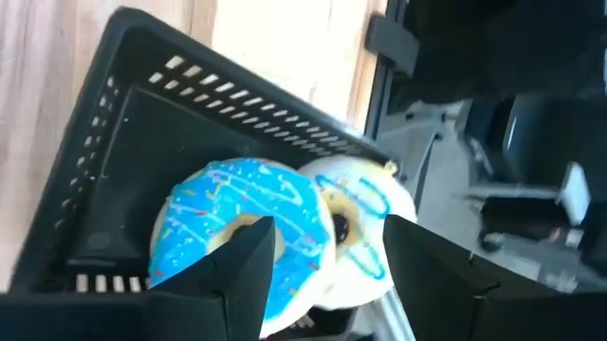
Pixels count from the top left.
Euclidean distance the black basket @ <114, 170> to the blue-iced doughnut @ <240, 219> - 6.4 centimetres
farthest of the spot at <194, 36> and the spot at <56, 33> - the spot at <194, 36>
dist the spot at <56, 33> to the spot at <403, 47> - 21.9 centimetres
